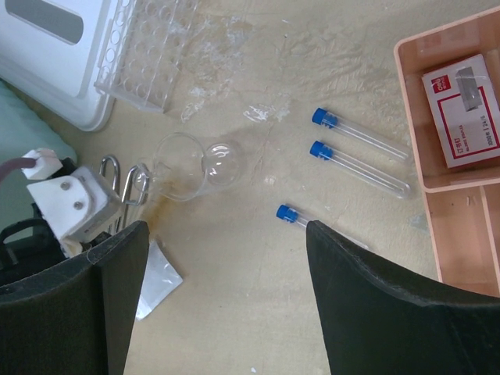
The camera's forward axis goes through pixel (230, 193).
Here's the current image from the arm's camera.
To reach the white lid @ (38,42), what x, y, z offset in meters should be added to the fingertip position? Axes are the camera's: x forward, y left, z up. 0.288, 0.248, 0.211
